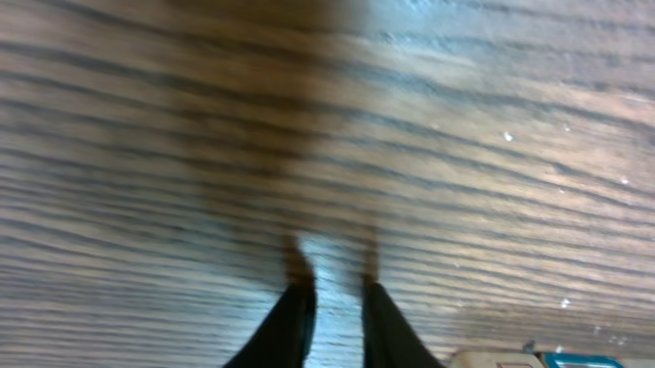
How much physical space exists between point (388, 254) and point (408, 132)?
3.5cm

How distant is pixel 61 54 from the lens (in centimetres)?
6.7

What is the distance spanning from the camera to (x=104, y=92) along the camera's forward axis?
0.07 metres

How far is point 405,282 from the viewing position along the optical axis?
0.10 metres

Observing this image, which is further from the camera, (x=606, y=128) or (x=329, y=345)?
(x=329, y=345)

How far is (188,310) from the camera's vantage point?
9.7 centimetres

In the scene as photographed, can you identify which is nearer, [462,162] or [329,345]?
[462,162]

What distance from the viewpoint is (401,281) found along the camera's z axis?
3.84 inches

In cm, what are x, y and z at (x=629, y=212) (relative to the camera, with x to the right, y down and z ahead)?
(8.5, 0.8, 9.3)

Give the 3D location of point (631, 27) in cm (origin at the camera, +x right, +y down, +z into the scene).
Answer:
(6.6, -3.4, 7.2)

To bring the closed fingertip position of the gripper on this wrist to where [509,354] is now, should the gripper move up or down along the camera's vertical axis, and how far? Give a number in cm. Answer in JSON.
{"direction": "down", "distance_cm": 2.6}

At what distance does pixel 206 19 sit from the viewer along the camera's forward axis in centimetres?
6.6

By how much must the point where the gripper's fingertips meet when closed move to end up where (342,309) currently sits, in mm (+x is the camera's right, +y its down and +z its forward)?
(5, 4, 5)

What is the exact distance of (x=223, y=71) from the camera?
70 millimetres

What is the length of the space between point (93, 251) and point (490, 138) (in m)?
0.10

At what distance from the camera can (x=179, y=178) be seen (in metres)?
0.08

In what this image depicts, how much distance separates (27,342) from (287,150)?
0.10 metres

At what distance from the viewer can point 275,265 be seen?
9.2 cm

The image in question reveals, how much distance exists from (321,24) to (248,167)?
36mm

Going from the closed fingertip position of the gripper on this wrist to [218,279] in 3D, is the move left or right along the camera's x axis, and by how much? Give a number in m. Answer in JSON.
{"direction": "left", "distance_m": 0.030}

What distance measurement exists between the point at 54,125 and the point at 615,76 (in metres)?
0.13

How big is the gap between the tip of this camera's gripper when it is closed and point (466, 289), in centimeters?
4.3

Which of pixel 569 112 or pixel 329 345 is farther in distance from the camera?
pixel 329 345

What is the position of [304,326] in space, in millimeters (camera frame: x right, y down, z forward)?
(-6, 37, 86)
